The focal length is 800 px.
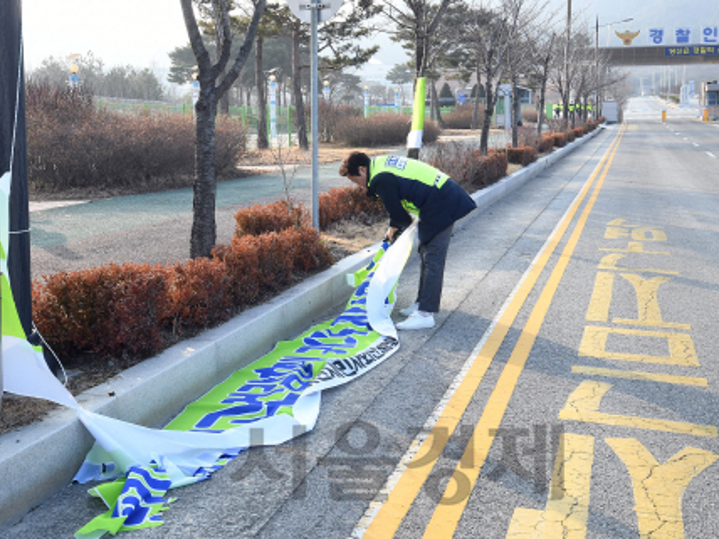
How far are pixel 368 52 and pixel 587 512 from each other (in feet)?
112

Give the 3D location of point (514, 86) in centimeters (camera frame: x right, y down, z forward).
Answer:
(463, -546, 2376)

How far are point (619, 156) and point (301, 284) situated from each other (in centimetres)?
2276

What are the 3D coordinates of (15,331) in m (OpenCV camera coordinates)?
(-1.65, 0.30, 3.96)

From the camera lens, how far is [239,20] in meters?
29.5

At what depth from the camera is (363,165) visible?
253 inches

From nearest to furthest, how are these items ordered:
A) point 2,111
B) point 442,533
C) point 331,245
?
point 442,533
point 2,111
point 331,245

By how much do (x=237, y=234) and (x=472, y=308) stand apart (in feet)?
8.66

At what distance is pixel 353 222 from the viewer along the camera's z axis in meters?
10.5

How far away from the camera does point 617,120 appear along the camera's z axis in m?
78.7

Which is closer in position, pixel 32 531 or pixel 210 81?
pixel 32 531

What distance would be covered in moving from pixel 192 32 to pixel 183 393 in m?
3.85

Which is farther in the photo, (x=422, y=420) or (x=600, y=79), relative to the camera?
(x=600, y=79)

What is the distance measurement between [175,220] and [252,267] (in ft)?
18.0

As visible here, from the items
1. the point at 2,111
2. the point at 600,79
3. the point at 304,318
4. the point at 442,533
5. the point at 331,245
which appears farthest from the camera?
the point at 600,79

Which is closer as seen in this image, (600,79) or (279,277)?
(279,277)

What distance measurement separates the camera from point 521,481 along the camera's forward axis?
143 inches

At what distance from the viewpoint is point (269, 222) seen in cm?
815

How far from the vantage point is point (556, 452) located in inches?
154

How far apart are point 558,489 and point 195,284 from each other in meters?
2.87

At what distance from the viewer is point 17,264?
4.43 meters

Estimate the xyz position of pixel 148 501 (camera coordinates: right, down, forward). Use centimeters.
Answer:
(-91, 100, 351)

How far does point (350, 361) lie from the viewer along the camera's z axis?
5.32 m
